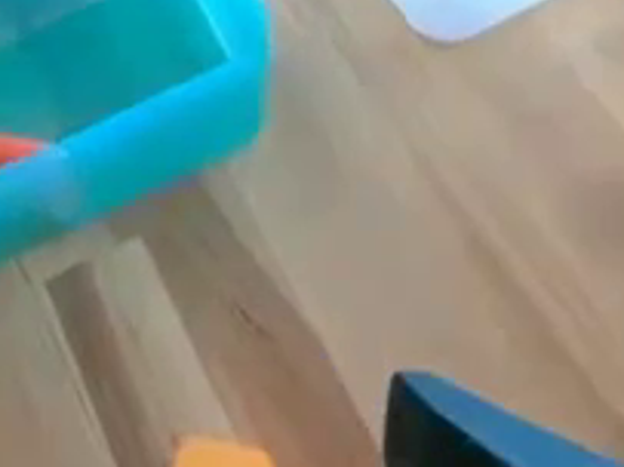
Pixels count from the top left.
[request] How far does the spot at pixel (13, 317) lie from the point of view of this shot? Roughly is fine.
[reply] approx. 40cm
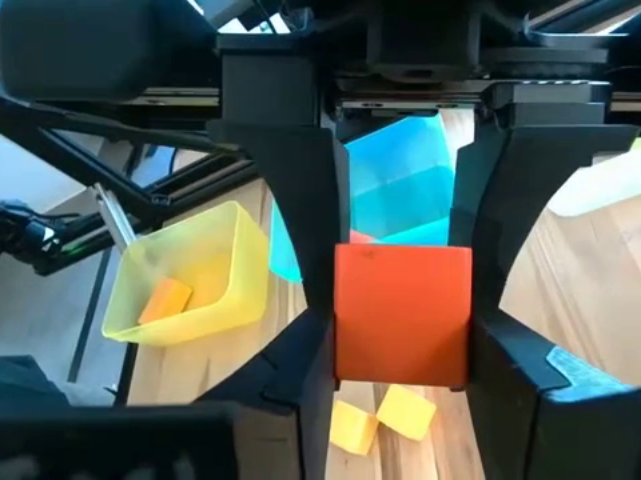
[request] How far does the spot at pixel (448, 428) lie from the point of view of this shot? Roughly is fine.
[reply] approx. 32cm
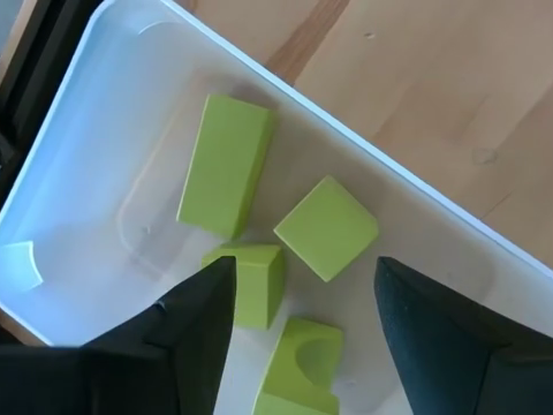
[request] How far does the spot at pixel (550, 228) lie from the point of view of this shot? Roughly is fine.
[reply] approx. 16cm
